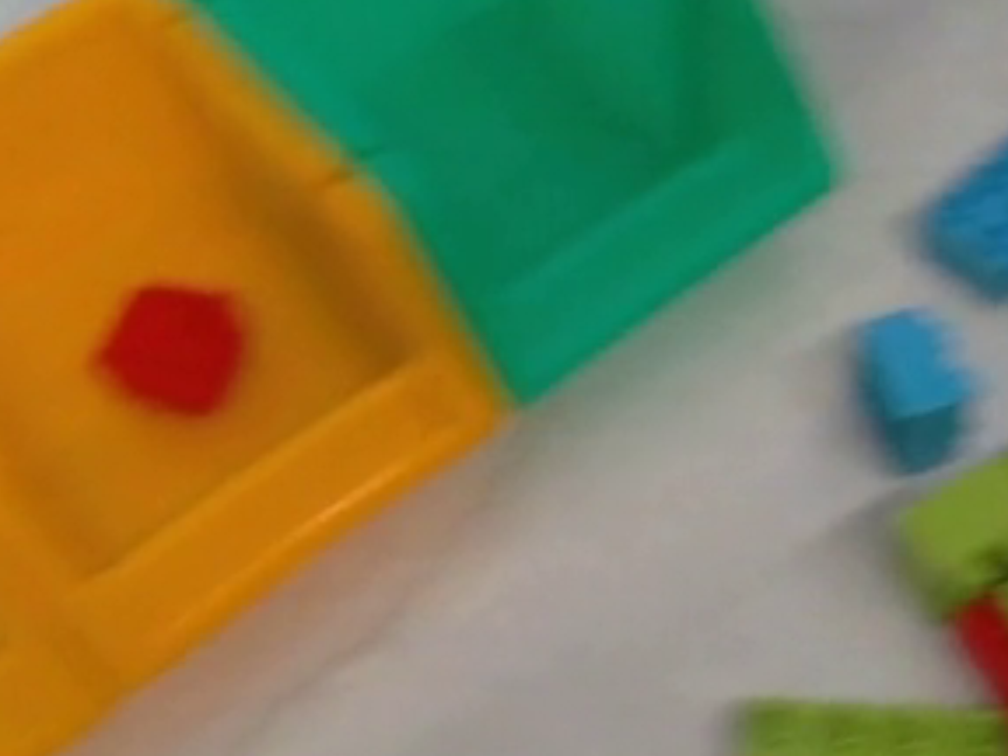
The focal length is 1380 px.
The way the blue brick located at <1006, 215> must go, vertically in the frame, to land at the small red lego located at <176, 344> is down.
The side of the image the small red lego located at <176, 344> must move toward to reach the blue brick located at <1006, 215> is the right.
